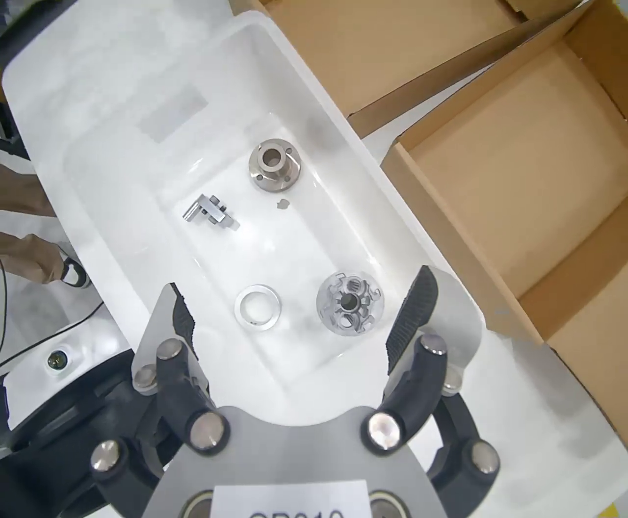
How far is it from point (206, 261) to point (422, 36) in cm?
35.5

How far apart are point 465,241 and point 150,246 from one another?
0.317 meters

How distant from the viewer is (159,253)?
267 mm

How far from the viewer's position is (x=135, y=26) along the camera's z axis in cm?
27.0

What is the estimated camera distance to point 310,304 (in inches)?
10.25

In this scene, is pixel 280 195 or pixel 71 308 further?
pixel 71 308

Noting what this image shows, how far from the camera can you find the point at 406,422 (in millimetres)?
61

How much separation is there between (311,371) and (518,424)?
24.0 cm

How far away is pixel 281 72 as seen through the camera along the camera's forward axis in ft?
0.614

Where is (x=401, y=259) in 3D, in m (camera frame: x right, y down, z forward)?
(0.092, 0.004, 0.242)

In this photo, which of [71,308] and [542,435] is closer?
[542,435]

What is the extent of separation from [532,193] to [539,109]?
102mm

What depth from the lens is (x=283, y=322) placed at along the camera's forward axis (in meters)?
0.262

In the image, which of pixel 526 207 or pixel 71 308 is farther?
pixel 71 308

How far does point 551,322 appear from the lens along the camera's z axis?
194mm

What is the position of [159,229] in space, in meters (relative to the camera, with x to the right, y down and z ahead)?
(-0.175, -0.030, 0.268)

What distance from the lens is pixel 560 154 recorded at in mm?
245
